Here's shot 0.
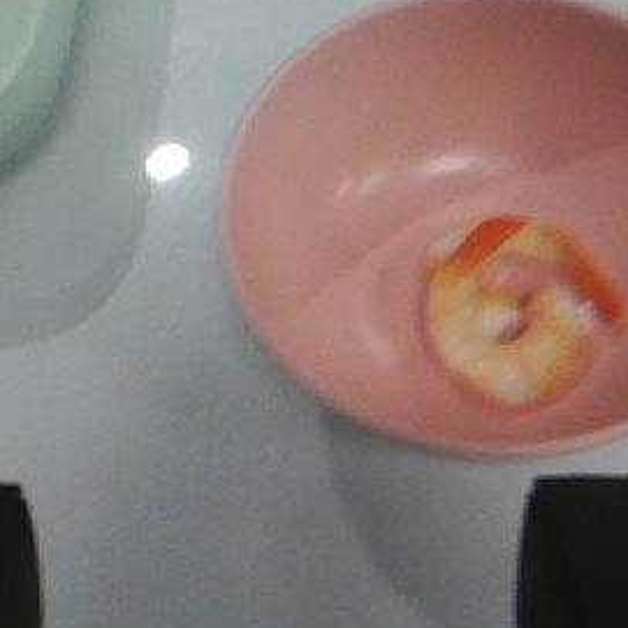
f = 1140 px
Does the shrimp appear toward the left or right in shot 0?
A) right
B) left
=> A
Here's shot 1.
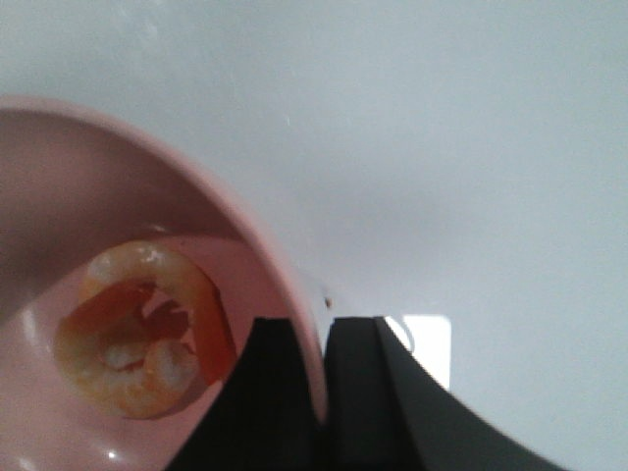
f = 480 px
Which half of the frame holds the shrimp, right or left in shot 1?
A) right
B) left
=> B
